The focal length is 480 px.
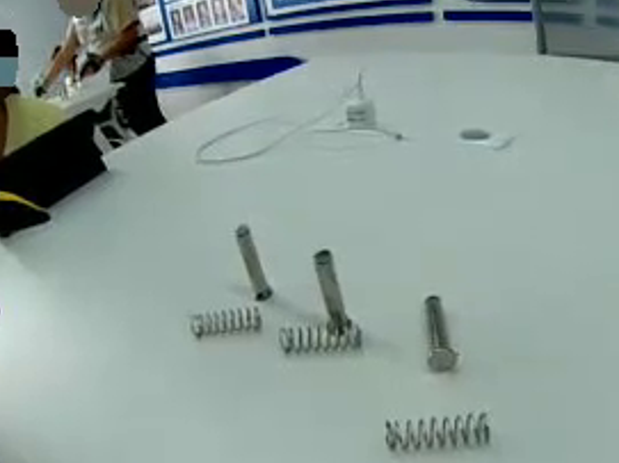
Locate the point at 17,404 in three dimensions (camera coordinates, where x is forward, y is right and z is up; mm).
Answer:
(311, -237, -128)

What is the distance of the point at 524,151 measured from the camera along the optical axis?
0.507 metres

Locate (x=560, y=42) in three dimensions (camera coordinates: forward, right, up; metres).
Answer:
(1.575, 0.938, 0.760)

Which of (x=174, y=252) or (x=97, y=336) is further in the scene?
(x=174, y=252)

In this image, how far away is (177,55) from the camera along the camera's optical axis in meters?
3.809

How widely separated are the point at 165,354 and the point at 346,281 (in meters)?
0.145

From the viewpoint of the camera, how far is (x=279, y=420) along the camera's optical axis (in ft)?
0.840

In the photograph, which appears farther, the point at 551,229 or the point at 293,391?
the point at 551,229

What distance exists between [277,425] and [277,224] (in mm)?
243

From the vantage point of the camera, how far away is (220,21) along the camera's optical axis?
10.728ft

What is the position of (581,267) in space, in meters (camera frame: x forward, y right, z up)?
(0.308, 0.196, -0.025)

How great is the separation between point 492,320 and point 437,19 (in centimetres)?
234.5

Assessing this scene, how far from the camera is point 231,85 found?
140.42 inches

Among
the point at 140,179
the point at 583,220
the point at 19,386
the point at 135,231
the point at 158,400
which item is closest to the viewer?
the point at 158,400

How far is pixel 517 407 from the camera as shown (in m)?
0.223

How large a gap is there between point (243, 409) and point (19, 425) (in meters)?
0.185

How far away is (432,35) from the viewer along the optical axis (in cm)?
232.3

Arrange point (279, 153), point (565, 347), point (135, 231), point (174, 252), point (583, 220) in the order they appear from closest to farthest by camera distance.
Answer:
1. point (565, 347)
2. point (583, 220)
3. point (174, 252)
4. point (135, 231)
5. point (279, 153)

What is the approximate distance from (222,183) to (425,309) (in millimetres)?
364

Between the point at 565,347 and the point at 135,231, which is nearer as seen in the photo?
the point at 565,347

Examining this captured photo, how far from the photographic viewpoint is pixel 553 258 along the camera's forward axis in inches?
12.81

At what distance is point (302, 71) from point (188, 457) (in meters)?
1.081

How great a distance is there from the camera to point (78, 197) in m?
0.719
